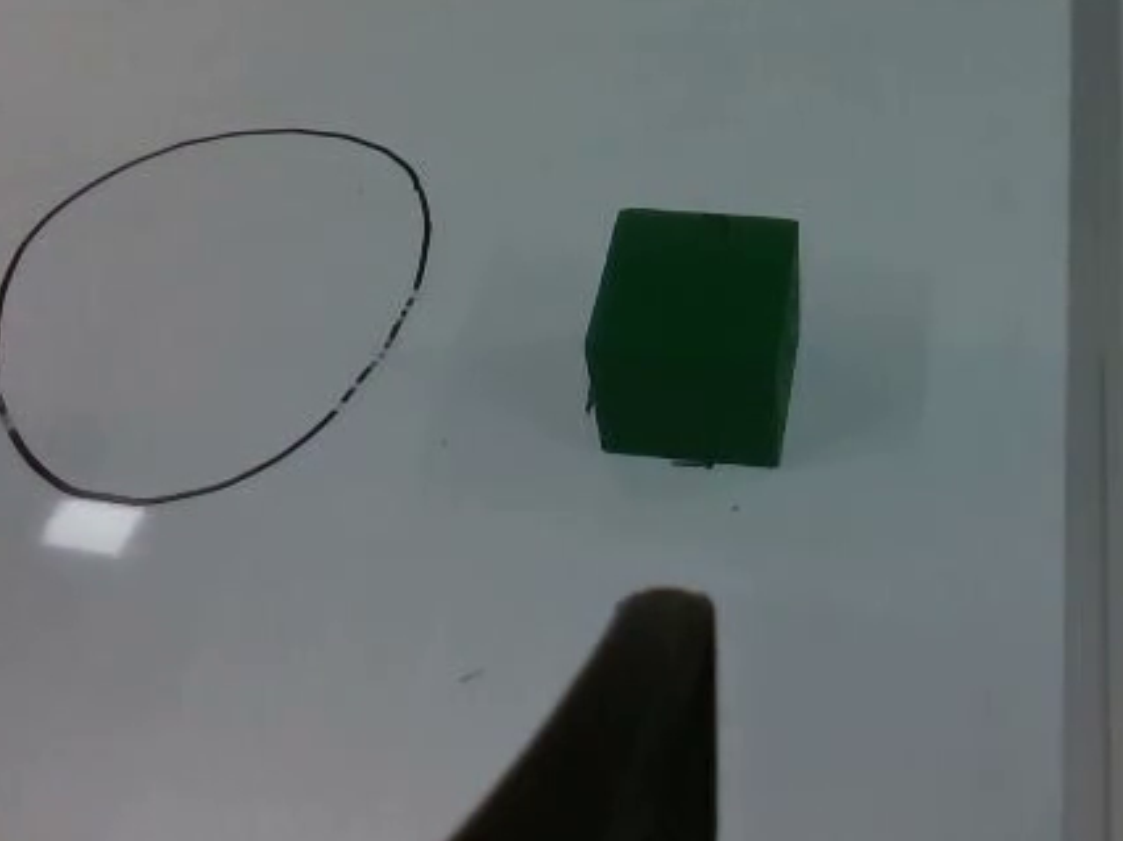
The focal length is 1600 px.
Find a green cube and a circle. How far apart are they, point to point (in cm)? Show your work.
Green cube: at (697, 336), depth: about 39.5 cm
Circle: at (212, 315), depth: about 47.4 cm
Difference across the image: about 14.6 cm
Depth difference = 47.4 - 39.5 = 7.9 cm
Total distance = sqrt(difference across the image^2 + depth difference^2) = sqrt(14.6^2 + 7.9^2) = 16.6 cm
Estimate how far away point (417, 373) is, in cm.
45.6
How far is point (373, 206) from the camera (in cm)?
50.1
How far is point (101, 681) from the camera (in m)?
0.396
